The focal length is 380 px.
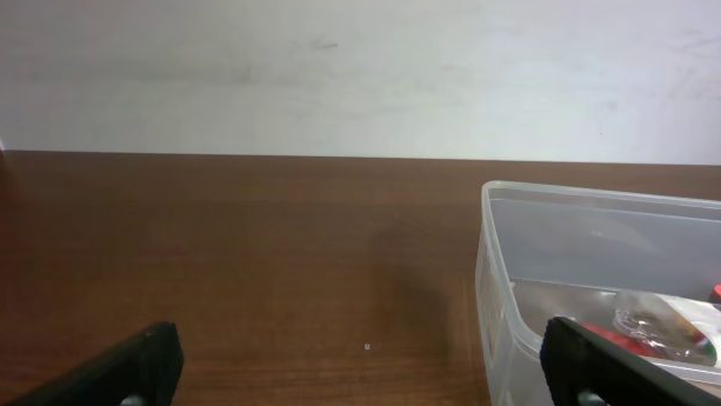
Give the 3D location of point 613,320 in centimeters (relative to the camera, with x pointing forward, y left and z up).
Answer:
(29.8, -20.1, -9.3)

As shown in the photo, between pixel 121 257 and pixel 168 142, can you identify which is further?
pixel 168 142

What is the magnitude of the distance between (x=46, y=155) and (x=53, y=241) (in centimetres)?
27.6

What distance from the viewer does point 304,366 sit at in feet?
0.919

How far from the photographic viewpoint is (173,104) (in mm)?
579

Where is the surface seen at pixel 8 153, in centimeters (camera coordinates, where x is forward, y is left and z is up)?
(59.1, 54.4, 7.6)

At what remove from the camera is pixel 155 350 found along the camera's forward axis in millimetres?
85

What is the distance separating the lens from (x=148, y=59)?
0.549m

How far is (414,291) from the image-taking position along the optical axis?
354mm

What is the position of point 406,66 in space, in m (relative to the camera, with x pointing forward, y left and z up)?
(0.560, -0.067, 0.200)

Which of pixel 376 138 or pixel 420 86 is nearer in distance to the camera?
pixel 420 86

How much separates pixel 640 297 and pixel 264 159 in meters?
0.506

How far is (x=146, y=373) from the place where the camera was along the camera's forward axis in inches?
3.20

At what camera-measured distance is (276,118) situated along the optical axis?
59.3 cm

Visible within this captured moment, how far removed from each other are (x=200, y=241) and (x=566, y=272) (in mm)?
370

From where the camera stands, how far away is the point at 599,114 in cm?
59.8

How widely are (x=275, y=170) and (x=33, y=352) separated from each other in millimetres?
350

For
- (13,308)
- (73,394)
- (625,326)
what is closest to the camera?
(73,394)

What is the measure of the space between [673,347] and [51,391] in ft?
1.148

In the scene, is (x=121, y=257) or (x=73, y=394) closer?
(x=73, y=394)

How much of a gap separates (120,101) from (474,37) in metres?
0.533

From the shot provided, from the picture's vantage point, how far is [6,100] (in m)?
0.571

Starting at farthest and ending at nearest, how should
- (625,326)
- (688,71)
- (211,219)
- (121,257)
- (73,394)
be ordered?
(688,71) > (211,219) > (121,257) > (625,326) > (73,394)
